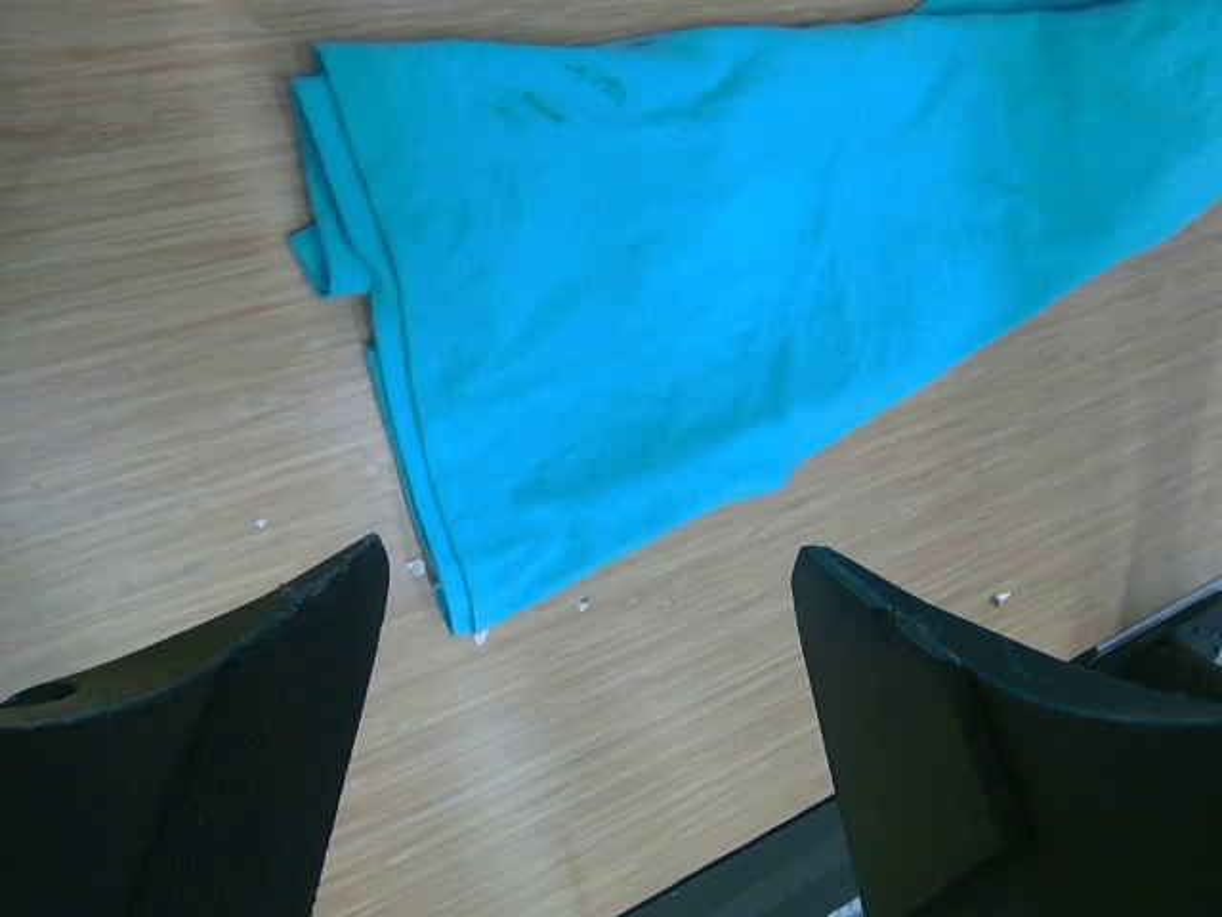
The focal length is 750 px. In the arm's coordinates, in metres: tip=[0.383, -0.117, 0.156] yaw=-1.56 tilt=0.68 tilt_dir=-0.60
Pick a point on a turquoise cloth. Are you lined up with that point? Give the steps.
Turquoise cloth: at (659, 262)
Spot straight below the gripper: (436, 396)
Error right in the picture ≈ 0.087 m
Error up in the picture ≈ 0.043 m
Picture right, in the arm's axes = (cos(yaw), sin(yaw)) = (cos(-1.56), sin(-1.56)) = (0.011, -1.000)
Picture up, in the arm's axes = (-sin(yaw), cos(yaw)) = (1.000, 0.011)
Move = error right · picture right + error up · picture up = 0.087 · (0.011, -1.000) + 0.043 · (1.000, 0.011) = (0.044, -0.087) m
Goal = tip + move = (0.383, -0.117) + (0.044, -0.087) = (0.427, -0.204) m
Distance to move = √(0.044² + (-0.087)²) = 0.097 m
Lined up (within 0.02 m)? 0.097 ≥ 0.02, so no
